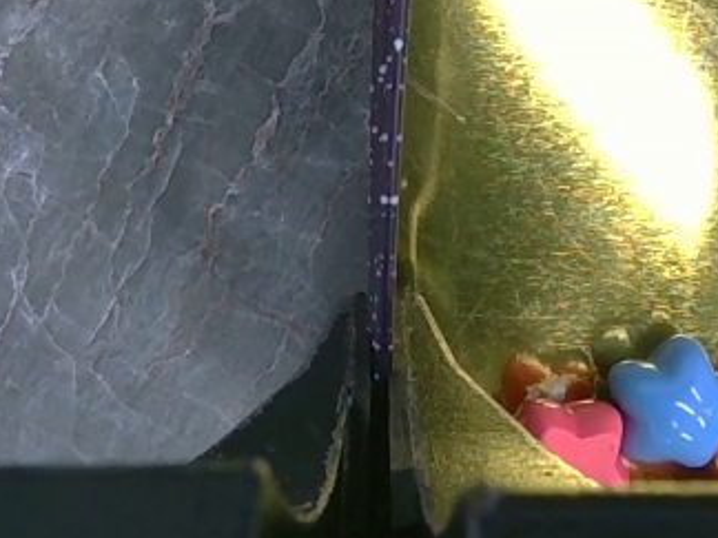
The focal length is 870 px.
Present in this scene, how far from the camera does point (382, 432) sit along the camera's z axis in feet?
0.299

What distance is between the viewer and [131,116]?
0.647ft

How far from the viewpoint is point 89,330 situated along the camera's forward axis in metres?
0.211

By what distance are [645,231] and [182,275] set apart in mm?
104

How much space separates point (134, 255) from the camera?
0.672 ft

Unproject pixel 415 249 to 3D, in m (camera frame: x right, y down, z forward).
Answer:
(0.011, -0.004, 0.168)

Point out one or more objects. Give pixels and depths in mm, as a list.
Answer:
- gold tin (603, 5): 152 mm

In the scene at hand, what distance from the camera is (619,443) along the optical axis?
0.152 m

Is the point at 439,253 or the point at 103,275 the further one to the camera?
the point at 103,275

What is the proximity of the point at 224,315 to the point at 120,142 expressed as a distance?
0.046m

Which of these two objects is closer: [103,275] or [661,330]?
[661,330]

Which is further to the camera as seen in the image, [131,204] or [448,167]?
[131,204]

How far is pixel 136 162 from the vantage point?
0.655ft

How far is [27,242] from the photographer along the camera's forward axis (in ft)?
0.683

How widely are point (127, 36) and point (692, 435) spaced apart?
143mm

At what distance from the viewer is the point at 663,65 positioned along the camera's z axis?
15.4cm

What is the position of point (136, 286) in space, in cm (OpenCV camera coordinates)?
(-5.2, 0.4, 20.6)

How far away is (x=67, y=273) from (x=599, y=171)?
125mm
